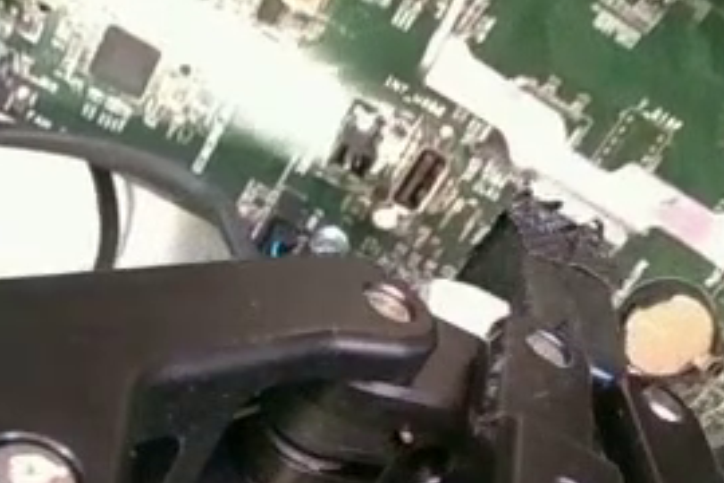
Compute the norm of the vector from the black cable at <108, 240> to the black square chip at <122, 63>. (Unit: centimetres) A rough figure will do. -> 4
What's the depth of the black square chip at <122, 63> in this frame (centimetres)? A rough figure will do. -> 20
